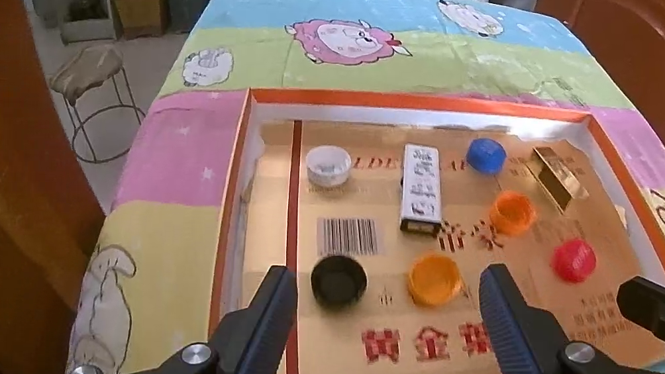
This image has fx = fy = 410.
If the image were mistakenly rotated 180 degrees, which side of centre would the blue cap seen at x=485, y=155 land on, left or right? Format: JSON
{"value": "left"}

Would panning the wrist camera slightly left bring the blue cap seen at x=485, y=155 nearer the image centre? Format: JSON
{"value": "no"}

